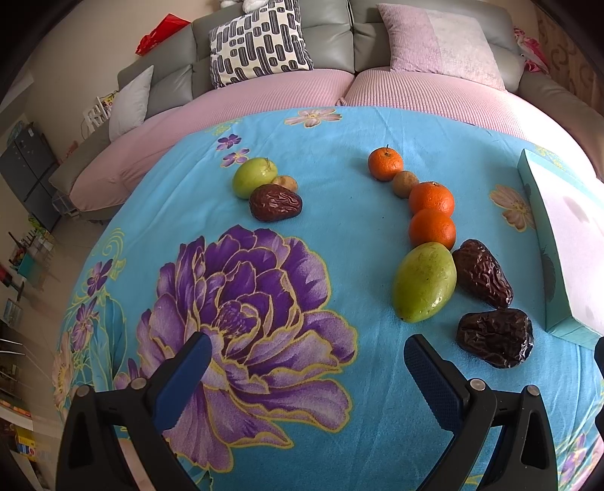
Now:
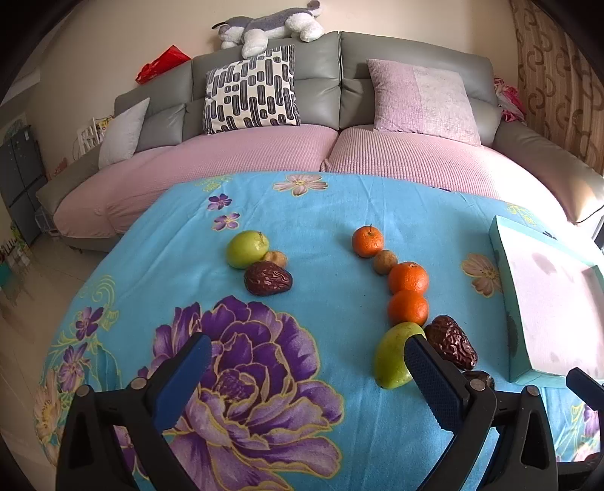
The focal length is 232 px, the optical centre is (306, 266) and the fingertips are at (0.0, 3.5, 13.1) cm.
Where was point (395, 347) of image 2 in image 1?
[417, 269]
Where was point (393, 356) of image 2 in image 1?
[414, 280]
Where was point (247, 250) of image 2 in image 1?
[252, 177]
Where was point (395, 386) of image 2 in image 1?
[418, 319]
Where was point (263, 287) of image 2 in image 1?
[269, 211]
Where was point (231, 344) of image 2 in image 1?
[233, 274]
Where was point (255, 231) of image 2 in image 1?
[262, 158]
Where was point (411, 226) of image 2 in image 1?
[433, 153]
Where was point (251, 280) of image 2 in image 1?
[256, 204]
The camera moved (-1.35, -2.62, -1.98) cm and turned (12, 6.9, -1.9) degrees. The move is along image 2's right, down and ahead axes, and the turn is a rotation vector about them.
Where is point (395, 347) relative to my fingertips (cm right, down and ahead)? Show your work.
Match in image 1: (417, 269)
Lens distortion: too large to triangulate
Estimated depth ~ 14.4 cm
Right of the camera ~ 6.1 cm
Down from the camera ~ 5.6 cm
From the fingertips = (right, down, depth) - fingertips = (6.1, 5.6, 14.4) - (0.0, 3.5, 13.1) = (6.1, 2.1, 1.3) cm
If I closed now, would that point be between the fingertips? no
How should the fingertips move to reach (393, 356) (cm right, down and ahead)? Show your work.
Match in image 1: (414, 280)
Lens distortion: too large to triangulate
Estimated depth ~ 14.1 cm
Right of the camera ~ 5.9 cm
Down from the camera ~ 6.1 cm
From the fingertips = (right, down, depth) - fingertips = (5.9, 6.1, 14.1) - (0.0, 3.5, 13.1) = (5.9, 2.6, 1.0) cm
If I closed now, would that point be between the fingertips? no
